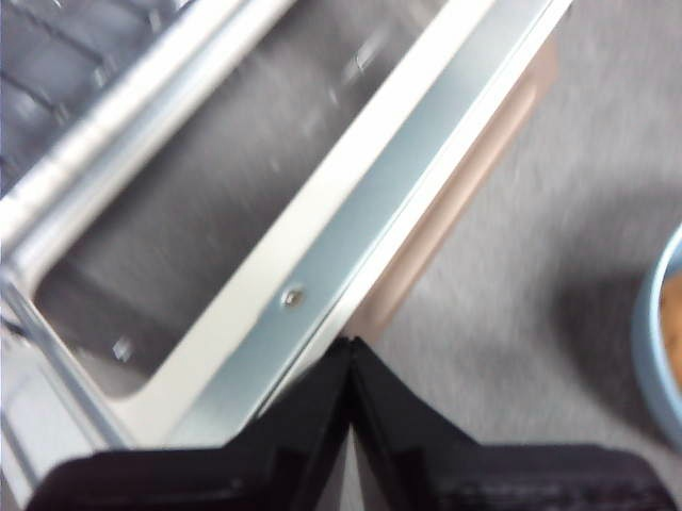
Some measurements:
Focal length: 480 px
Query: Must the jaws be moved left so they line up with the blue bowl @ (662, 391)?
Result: nope
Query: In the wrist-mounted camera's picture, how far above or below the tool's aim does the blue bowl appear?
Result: down by 42 millimeters
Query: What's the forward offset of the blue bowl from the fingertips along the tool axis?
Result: about 51 millimeters
